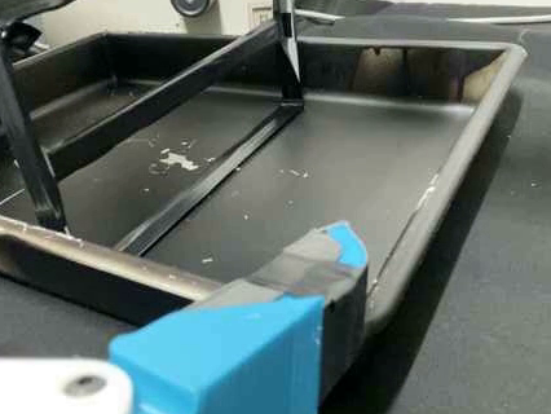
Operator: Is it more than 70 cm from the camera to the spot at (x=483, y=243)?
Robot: no
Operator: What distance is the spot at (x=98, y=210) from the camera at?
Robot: about 33.2 cm
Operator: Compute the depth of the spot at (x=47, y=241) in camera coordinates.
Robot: about 22.0 cm
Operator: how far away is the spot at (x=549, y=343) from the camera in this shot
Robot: about 21.6 cm
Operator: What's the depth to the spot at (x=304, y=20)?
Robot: about 63.5 cm
